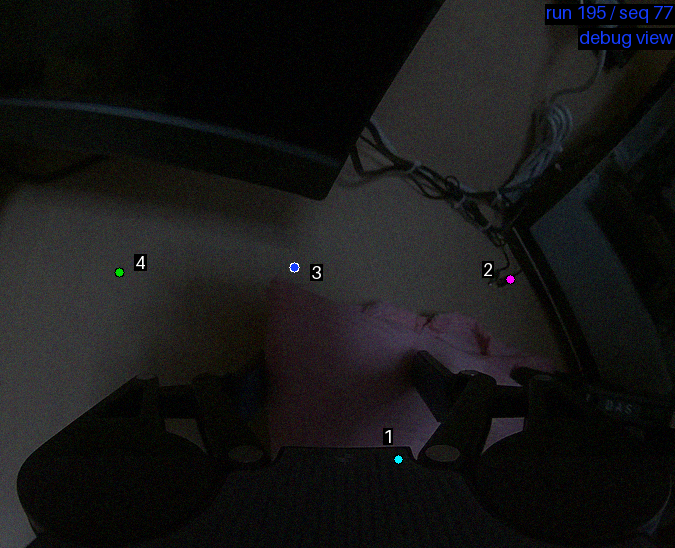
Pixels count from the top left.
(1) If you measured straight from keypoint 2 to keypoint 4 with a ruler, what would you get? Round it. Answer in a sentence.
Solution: That's roughly 39 cm.
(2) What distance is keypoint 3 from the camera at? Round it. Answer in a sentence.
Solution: The camera is 22 cm from keypoint 3.
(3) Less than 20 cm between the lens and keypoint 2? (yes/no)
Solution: no
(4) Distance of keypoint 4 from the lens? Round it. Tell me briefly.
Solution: Looks like 15 cm.
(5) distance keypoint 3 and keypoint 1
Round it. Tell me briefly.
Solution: 17 cm or so.
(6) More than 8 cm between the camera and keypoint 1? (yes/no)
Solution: no
